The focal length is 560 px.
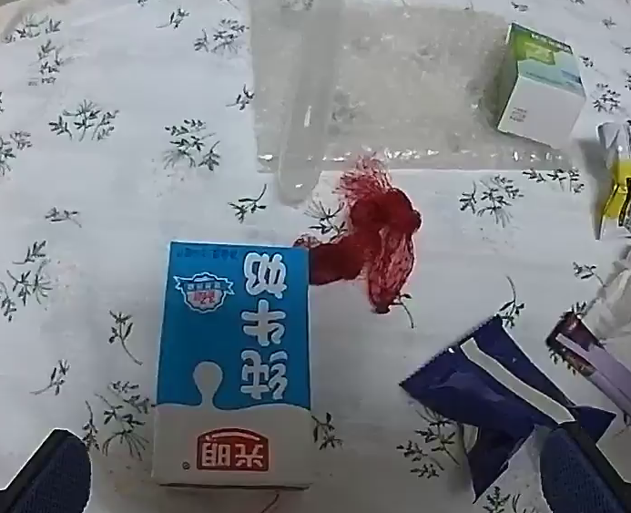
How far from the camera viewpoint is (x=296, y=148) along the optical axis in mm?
344

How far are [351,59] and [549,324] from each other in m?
0.229

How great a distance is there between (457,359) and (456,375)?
0.52 inches

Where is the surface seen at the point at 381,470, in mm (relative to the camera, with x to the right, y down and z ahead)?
(31, 101, 252)

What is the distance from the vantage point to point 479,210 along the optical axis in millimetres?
338

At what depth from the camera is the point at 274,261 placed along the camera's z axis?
255mm

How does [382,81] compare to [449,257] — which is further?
[382,81]

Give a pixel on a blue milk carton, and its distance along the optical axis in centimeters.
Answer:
(234, 364), 23.0 centimeters

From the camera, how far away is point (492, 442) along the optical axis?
0.786 ft

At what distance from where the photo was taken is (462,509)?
245 millimetres

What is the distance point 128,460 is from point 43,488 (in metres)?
0.165

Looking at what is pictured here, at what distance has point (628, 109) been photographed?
41.5cm

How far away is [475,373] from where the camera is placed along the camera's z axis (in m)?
0.270

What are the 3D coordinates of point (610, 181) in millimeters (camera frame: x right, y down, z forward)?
(215, -57, 368)

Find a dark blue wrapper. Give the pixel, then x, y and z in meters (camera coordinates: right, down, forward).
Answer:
[491,401], at (0.081, 0.066, 0.243)

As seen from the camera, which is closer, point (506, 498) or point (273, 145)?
point (506, 498)

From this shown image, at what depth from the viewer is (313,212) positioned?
1.057 feet

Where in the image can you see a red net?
(372,241)

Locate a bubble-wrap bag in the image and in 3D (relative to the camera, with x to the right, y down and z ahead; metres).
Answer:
(365, 86), at (0.035, -0.119, 0.377)

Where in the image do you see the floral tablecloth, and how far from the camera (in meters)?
[65, 194], 0.308 meters

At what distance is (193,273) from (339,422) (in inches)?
3.91

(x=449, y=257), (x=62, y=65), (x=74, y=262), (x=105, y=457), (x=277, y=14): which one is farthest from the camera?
(x=277, y=14)
